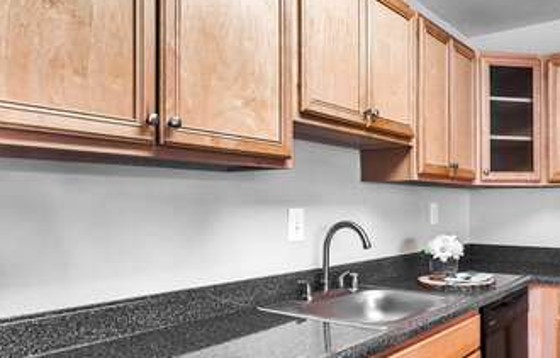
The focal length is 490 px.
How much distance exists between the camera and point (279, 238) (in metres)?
1.98

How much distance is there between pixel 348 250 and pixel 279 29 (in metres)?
1.14

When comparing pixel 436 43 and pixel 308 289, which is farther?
pixel 436 43

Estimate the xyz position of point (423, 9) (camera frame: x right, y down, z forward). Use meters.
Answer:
(0.90, -1.05, 2.99)

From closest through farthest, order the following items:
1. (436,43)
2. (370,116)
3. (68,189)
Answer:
(68,189) → (370,116) → (436,43)

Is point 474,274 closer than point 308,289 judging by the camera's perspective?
No

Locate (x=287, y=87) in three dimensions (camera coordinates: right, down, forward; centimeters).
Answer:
(4, -28, 155)

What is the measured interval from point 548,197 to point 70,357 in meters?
2.72

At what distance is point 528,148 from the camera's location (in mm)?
2679

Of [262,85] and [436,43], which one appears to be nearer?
[262,85]

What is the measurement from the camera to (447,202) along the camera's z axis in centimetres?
307

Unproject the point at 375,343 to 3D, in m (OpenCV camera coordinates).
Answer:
(0.27, 0.46, 1.32)

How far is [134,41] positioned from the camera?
1227mm

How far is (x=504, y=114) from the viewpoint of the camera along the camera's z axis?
2.74m

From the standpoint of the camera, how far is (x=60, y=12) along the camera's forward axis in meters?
1.12

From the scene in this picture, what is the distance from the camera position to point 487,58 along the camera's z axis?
107 inches

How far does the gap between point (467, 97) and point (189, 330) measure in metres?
1.91

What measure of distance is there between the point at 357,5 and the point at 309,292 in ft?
3.63

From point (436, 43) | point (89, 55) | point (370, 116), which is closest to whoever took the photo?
point (89, 55)

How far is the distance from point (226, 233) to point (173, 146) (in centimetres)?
57

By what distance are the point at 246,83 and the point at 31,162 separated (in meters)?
0.56

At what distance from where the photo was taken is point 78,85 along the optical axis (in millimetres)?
1143

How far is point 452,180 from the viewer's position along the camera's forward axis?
246 cm
